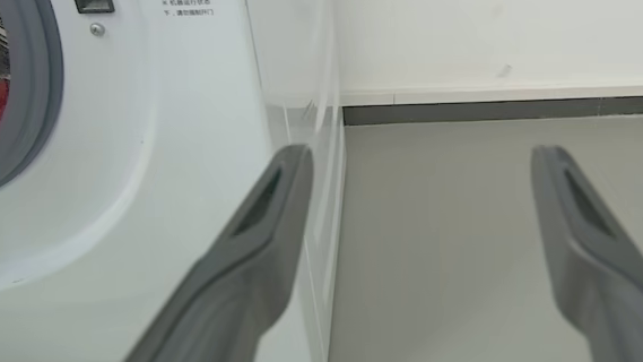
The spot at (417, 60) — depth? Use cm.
99.0 cm

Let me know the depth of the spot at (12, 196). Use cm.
48.2 cm

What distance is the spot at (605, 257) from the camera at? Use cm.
7.9 cm

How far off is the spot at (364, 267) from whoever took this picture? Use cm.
80.8 cm

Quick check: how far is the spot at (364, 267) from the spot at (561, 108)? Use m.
0.512 m

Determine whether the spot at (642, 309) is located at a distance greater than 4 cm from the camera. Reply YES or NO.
YES

